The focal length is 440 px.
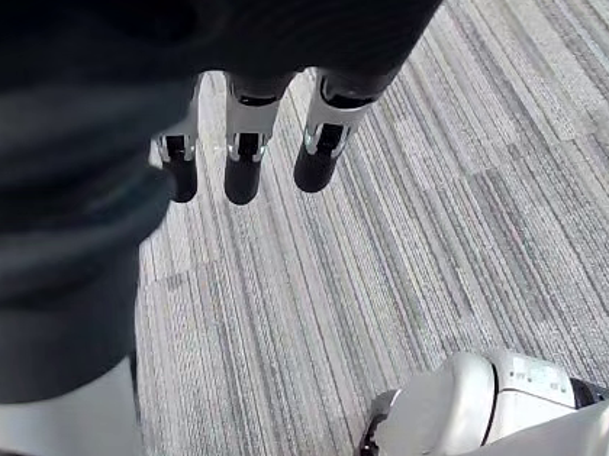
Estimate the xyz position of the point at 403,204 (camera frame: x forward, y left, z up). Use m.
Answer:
(0.689, -0.144, 0.034)

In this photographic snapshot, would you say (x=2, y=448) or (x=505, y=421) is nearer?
(x=2, y=448)

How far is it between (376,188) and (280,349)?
0.287 m

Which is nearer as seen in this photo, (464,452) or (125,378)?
(125,378)

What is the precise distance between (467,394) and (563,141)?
558 mm

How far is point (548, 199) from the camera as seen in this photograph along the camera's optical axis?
26.05 inches

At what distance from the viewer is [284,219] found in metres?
0.713

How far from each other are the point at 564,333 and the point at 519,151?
26.5cm

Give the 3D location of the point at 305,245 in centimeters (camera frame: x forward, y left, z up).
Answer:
(68.8, 0.0, -2.7)

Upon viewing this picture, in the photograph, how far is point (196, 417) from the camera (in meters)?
0.612

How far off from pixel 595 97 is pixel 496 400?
24.60 inches

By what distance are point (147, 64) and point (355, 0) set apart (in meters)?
0.033

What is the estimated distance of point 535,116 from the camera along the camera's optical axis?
71.9 centimetres

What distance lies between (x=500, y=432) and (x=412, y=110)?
0.597 metres

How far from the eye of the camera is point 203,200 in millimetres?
757

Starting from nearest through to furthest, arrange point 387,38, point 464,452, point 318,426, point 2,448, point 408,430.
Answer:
point 2,448, point 387,38, point 464,452, point 408,430, point 318,426

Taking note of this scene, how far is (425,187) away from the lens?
695mm

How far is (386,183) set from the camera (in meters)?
0.709

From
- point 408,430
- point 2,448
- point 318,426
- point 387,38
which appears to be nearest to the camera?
point 2,448

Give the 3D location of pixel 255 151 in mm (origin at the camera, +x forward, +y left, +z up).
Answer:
(165, 19, 29)

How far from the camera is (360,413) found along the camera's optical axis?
22.84 inches

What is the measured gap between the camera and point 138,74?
0.048 m

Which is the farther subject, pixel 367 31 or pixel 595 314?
pixel 595 314
